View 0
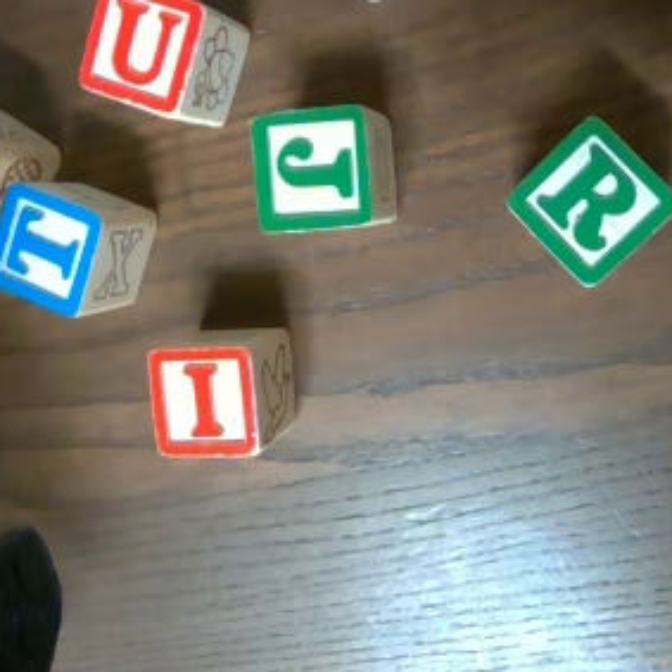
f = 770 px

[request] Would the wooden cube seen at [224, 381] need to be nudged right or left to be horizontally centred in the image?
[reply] right
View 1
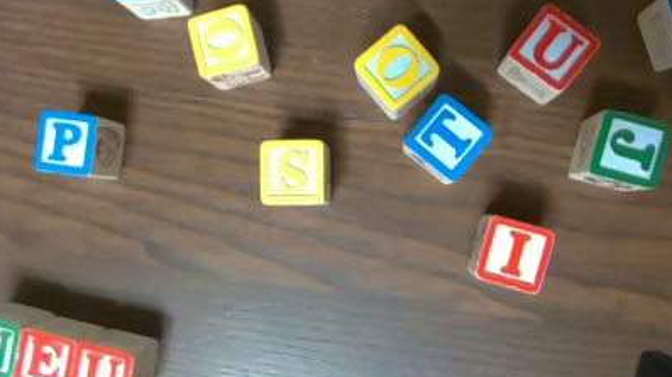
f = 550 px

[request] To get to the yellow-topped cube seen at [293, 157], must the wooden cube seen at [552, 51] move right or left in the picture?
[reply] left
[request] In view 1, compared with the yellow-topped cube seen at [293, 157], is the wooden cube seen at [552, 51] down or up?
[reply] up
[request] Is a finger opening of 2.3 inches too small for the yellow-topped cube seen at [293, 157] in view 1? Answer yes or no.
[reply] no
